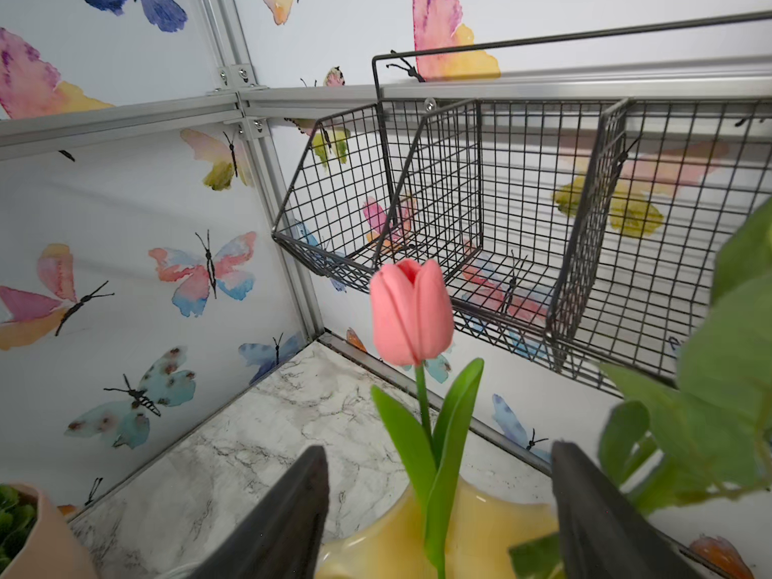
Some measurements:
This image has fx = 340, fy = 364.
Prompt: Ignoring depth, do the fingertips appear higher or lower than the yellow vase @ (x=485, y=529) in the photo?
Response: Higher.

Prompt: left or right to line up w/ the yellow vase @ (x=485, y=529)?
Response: Right.

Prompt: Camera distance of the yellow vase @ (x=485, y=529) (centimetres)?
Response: Approx. 17 centimeters.

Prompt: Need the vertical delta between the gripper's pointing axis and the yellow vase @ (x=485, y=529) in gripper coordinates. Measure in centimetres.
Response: 10 centimeters down.

